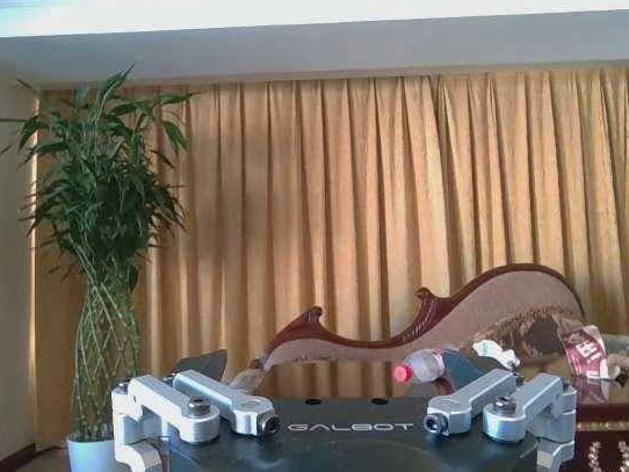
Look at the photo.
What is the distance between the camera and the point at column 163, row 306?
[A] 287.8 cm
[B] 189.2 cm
[A] 287.8 cm

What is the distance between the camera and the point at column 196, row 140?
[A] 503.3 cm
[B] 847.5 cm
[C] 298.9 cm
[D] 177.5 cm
[C] 298.9 cm

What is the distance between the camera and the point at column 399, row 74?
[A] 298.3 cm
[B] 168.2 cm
[A] 298.3 cm

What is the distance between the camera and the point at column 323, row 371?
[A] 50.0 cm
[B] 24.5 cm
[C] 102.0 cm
[C] 102.0 cm

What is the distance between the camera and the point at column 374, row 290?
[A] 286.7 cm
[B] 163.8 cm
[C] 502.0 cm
[A] 286.7 cm

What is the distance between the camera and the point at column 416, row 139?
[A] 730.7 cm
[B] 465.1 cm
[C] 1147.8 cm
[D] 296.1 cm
[D] 296.1 cm

